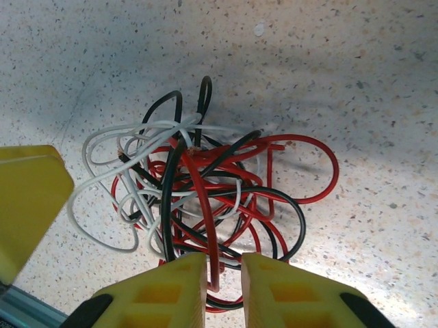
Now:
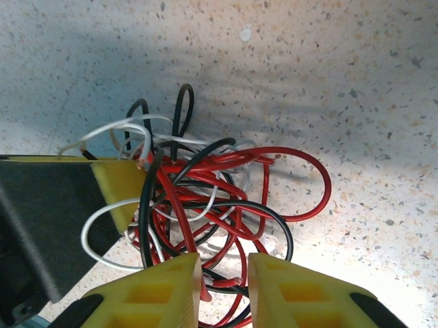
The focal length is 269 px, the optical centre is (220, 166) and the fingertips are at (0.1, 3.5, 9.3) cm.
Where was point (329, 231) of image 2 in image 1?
[335, 215]
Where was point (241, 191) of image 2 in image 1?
[258, 178]
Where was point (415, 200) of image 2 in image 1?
[416, 184]
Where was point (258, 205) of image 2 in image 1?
[274, 191]
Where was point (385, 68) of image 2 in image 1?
[390, 61]
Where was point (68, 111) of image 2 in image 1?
[83, 102]
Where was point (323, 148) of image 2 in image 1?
[331, 136]
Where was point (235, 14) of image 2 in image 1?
[249, 10]
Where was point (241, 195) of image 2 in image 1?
[257, 181]
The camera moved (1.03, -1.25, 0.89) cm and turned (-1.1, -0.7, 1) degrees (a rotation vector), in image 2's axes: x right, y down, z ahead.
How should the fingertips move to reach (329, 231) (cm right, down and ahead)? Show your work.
Same point in image 1: (335, 215)
Lens distortion: small
Corrected for the turn = (335, 215) rotated by (1.1, 0.7, -1) degrees = (339, 208)
Parallax in y = 208 − 231 = -23 px
Pixels from centre = 208 − 166 = 42 px
Depth = (focal length × move down − pixels from centre × move ahead) ÷ parallax = (269 × (-1.25) − 42 × 0.89) ÷ (-23) = (-336.25 − 37.38) ÷ (-23) = -373.63 ÷ (-23) = 16.2 cm
Right of the camera = (x − centre x) × depth ÷ focal length = (329 − 220) × 16.2 ÷ 269 = 6.6 cm
Down from the camera = (y − centre y) × depth ÷ focal length = (231 − 166) × 16.2 ÷ 269 = 3.9 cm
From the fingertips = (right, down, depth) − fingertips = (6.6, 3.9, 16.2) − (0.1, 3.5, 9.3) = (6.5, 0.4, 6.9) cm
If I closed now, would that point be between the fingertips? no
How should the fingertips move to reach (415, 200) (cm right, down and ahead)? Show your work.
Same point in image 1: (416, 184)
Lens distortion: small
Corrected for the turn = (416, 184) rotated by (1.1, 0.7, -1) degrees = (421, 175)
Parallax in y = 175 − 200 = -25 px
Pixels from centre = 175 − 166 = 9 px
Depth = (focal length × move down − pixels from centre × move ahead) ÷ parallax = (269 × (-1.25) − 9 × 0.89) ÷ (-25) = (-336.25 − 8.01) ÷ (-25) = -344.26 ÷ (-25) = 13.8 cm
Right of the camera ≈ 10.2 cm
Down from the camera ≈ 1.8 cm
From the fingertips = (right, down, depth) − fingertips = (10.2, 1.8, 13.8) − (0.1, 3.5, 9.3) = (10.1, -1.7, 4.5) cm
If I closed now, would that point be between the fingertips? no
